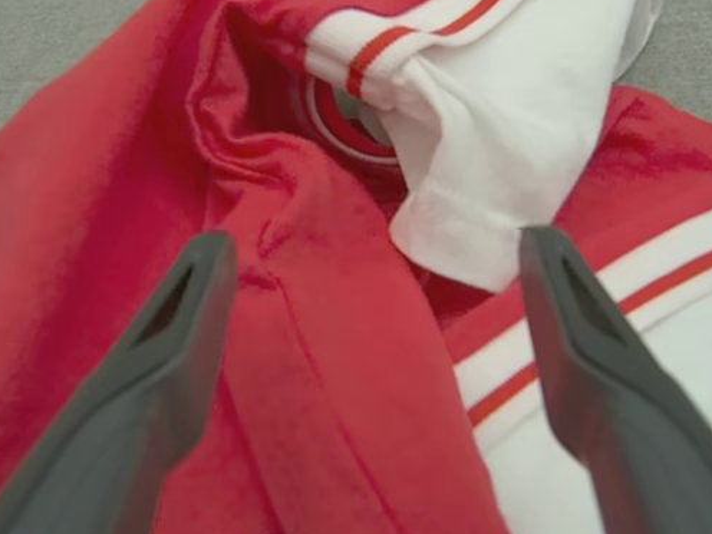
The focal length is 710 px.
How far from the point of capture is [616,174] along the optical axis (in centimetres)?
19.0

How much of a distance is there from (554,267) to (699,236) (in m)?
0.091

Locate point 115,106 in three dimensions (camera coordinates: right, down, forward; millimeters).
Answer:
(-48, -32, 137)

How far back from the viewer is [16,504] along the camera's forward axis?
6.8cm

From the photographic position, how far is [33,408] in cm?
11.4

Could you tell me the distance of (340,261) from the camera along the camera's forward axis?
13.6 cm

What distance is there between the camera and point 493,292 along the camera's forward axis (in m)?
0.161

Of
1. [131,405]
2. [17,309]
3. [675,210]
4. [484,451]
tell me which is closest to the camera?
[131,405]

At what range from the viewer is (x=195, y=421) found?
9.0 cm

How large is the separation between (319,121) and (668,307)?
0.294ft

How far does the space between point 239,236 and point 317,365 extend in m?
0.031

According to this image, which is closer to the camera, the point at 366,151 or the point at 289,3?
the point at 289,3

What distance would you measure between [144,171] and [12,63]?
183 mm

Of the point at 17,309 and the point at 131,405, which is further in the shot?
the point at 17,309

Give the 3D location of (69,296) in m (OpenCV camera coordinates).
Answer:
(-0.048, 0.005, 0.120)

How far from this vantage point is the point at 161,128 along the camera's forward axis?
14.4 cm

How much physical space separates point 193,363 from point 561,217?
12.1 cm

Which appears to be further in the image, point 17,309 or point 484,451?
point 484,451

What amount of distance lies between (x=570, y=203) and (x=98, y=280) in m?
0.119

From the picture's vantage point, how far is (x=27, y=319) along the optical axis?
116 mm

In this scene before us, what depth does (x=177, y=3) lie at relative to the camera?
0.153 meters

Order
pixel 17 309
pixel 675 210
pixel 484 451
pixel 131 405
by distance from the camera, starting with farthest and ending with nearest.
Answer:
pixel 675 210
pixel 484 451
pixel 17 309
pixel 131 405

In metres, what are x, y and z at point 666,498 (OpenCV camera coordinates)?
(0.029, 0.021, 0.068)
